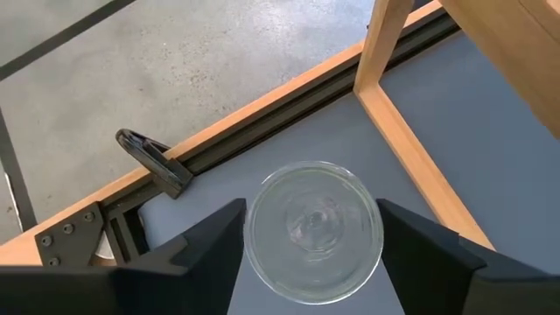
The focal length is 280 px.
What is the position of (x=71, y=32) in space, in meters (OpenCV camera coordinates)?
(-0.775, -0.469, 1.027)

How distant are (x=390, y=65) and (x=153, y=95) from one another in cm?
86.9

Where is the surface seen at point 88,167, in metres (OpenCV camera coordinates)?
(-0.634, 0.023, 0.918)

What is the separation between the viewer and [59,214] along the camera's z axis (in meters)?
0.240

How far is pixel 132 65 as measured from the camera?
0.965 metres

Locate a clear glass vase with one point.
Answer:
[315, 232]

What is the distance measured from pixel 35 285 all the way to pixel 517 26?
0.124 metres

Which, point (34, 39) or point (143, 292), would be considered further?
point (34, 39)

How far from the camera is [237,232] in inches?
3.48

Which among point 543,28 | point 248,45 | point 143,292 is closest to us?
point 143,292

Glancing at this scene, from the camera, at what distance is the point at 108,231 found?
0.741 feet

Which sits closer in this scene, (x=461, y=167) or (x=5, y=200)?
(x=461, y=167)

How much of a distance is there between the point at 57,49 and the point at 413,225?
1.343 metres

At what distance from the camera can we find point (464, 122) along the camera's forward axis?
0.757 ft

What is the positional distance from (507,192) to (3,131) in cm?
140.7

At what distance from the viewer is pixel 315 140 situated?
0.794ft

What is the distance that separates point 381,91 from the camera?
233mm

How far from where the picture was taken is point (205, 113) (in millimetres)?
893
